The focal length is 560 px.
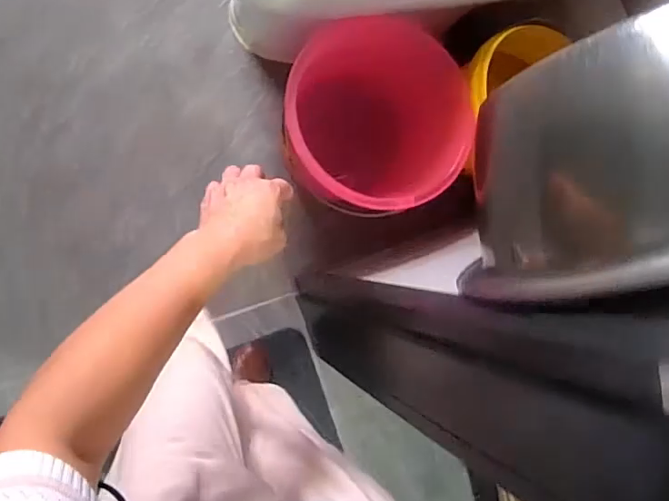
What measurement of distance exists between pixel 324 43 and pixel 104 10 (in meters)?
0.544

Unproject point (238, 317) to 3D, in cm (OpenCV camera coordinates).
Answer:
(-20.0, 14.1, 116.0)

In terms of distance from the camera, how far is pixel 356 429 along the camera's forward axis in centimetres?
130.8

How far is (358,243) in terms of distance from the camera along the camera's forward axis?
1350 millimetres

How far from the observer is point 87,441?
0.956 feet

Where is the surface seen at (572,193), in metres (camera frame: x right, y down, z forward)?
(0.227, -0.050, 0.496)

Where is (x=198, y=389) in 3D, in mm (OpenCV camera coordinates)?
(-152, 162, 616)

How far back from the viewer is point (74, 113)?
1.059 meters

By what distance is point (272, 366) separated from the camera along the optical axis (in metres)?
1.151

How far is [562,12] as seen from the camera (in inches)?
39.92

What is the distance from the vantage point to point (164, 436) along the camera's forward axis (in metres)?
0.536

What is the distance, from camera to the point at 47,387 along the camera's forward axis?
0.292 metres

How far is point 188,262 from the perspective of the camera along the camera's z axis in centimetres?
39.9
